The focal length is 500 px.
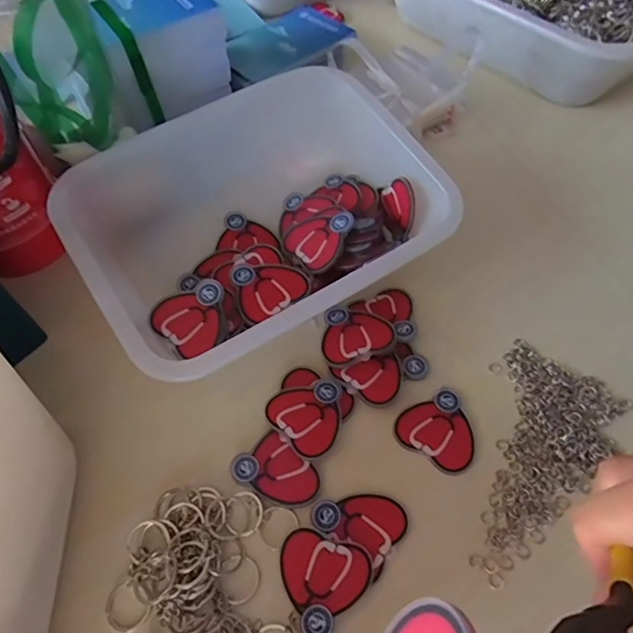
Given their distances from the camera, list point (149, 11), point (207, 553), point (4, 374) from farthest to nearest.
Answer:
1. point (149, 11)
2. point (207, 553)
3. point (4, 374)

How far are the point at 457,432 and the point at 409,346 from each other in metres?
0.067

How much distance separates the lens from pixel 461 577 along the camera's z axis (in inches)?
10.89

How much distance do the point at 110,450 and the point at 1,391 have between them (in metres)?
0.101

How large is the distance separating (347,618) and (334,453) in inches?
3.51

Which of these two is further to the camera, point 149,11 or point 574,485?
point 149,11

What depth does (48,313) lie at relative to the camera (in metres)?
0.392

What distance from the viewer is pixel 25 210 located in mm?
375

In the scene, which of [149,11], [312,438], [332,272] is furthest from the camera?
[149,11]

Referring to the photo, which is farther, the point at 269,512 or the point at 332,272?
the point at 332,272

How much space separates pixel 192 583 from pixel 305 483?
0.082 meters

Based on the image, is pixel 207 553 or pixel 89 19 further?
pixel 89 19

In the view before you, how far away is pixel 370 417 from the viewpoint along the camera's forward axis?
12.82 inches

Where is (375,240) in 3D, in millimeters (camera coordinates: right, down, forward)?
(44, -56, 369)

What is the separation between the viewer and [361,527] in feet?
0.955

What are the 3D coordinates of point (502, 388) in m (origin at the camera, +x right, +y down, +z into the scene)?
(0.126, 0.049, 0.337)

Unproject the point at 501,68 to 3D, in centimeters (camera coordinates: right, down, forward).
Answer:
(19.3, -26.0, 52.1)

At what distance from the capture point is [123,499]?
303 millimetres

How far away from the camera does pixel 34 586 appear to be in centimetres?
24.0

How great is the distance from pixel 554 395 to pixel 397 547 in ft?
0.469

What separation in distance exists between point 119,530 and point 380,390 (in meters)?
0.180

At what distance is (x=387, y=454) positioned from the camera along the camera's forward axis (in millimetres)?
314

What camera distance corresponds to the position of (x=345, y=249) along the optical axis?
1.190 ft
